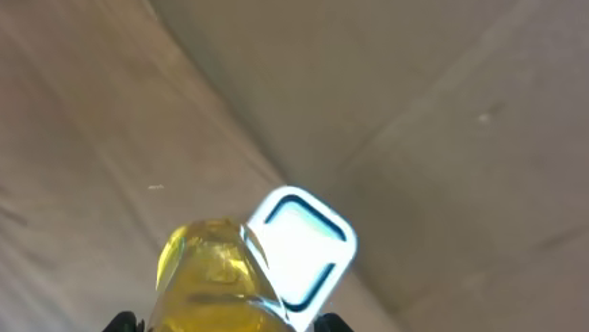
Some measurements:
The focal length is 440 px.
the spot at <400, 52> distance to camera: 352mm
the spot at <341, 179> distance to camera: 452mm
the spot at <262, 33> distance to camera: 456mm
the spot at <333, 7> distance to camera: 381mm
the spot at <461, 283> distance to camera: 396mm
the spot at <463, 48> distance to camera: 316mm
